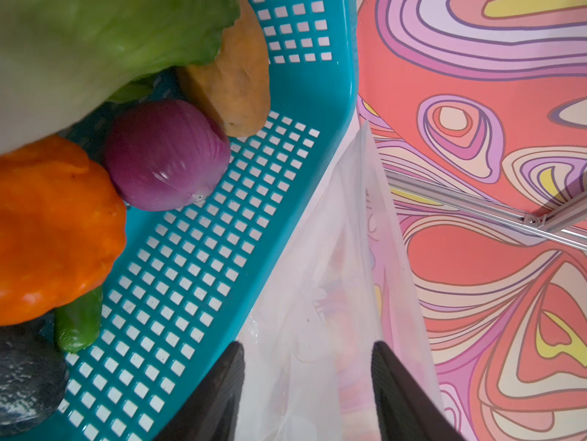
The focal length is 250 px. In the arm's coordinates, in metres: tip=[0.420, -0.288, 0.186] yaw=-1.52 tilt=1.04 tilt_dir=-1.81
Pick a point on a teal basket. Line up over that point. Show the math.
Teal basket: pixel (194, 265)
Going straight down, the gripper lands at: (131, 238)
Offset right in the image ≈ 0.025 m
Offset up in the image ≈ -0.045 m
Image right, in the arm's axes = (cos(yaw), sin(yaw)) = (cos(-1.52), sin(-1.52)) = (0.051, -0.999)
Image up, in the arm's axes = (-sin(yaw), cos(yaw)) = (0.999, 0.051)
Move = offset right × image right + offset up × image up = 0.025 × (0.051, -0.999) + (-0.045) × (0.999, 0.051) = (-0.044, -0.027) m
New position = tip + move = (0.420, -0.288) + (-0.044, -0.027) = (0.376, -0.315) m
Distance to move = √((-0.044)² + (-0.027)²) = 0.052 m
Already lined up (within 0.02 m)? 0.052 ≥ 0.02, so no
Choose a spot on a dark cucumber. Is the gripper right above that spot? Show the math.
Dark cucumber: pixel (76, 326)
Going straight down, the gripper lands at: (131, 238)
Offset right in the image ≈ -0.043 m
Offset up in the image ≈ -0.051 m
Image right, in the arm's axes = (cos(yaw), sin(yaw)) = (cos(-1.52), sin(-1.52)) = (0.051, -0.999)
Image up, in the arm's axes = (-sin(yaw), cos(yaw)) = (0.999, 0.051)
Move = offset right × image right + offset up × image up = -0.043 × (0.051, -0.999) + (-0.051) × (0.999, 0.051) = (-0.053, 0.040) m
New position = tip + move = (0.420, -0.288) + (-0.053, 0.040) = (0.367, -0.248) m
Distance to move = √((-0.053)² + 0.040²) = 0.066 m
Lined up (within 0.02 m)? 0.066 ≥ 0.02, so no
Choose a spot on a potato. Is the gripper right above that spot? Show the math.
Potato: pixel (226, 86)
Going straight down, the gripper lands at: (131, 238)
Offset right in the image ≈ 0.089 m
Offset up in the image ≈ 0.055 m
Image right, in the arm's axes = (cos(yaw), sin(yaw)) = (cos(-1.52), sin(-1.52)) = (0.051, -0.999)
Image up, in the arm's axes = (-sin(yaw), cos(yaw)) = (0.999, 0.051)
Move = offset right × image right + offset up × image up = 0.089 × (0.051, -0.999) + 0.055 × (0.999, 0.051) = (0.059, -0.086) m
New position = tip + move = (0.420, -0.288) + (0.059, -0.086) = (0.479, -0.374) m
Distance to move = √(0.059² + (-0.086)²) = 0.104 m
Lined up (within 0.02 m)? 0.104 ≥ 0.02, so no
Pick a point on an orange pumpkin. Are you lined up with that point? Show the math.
Orange pumpkin: pixel (40, 213)
Going straight down, the gripper lands at: (131, 238)
Offset right in the image ≈ -0.022 m
Offset up in the image ≈ 0.036 m
Image right, in the arm's axes = (cos(yaw), sin(yaw)) = (cos(-1.52), sin(-1.52)) = (0.051, -0.999)
Image up, in the arm's axes = (-sin(yaw), cos(yaw)) = (0.999, 0.051)
Move = offset right × image right + offset up × image up = -0.022 × (0.051, -0.999) + 0.036 × (0.999, 0.051) = (0.035, 0.024) m
New position = tip + move = (0.420, -0.288) + (0.035, 0.024) = (0.455, -0.264) m
Distance to move = √(0.035² + 0.024²) = 0.042 m
Lined up (within 0.02 m)? 0.042 ≥ 0.02, so no
